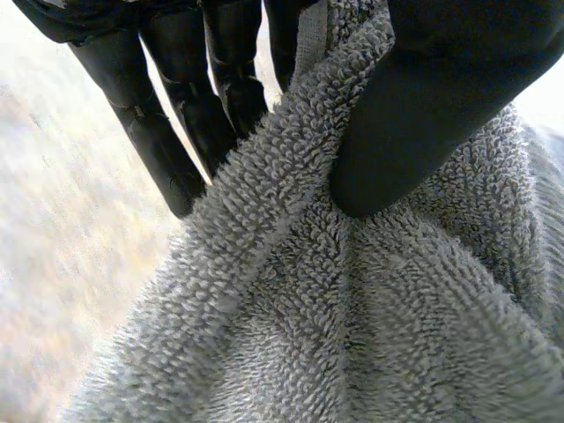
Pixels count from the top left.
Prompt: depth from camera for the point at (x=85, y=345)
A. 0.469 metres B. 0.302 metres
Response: A.

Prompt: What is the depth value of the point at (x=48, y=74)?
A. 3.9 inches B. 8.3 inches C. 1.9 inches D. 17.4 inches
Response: D.

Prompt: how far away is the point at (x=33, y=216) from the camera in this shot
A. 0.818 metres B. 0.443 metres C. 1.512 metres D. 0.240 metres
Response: B.

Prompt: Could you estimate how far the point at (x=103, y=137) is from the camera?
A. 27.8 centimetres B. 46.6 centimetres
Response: B.

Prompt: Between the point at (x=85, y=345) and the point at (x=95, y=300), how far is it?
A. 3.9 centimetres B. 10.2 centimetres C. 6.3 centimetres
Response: C.

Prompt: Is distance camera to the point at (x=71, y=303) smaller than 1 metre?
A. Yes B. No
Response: A.

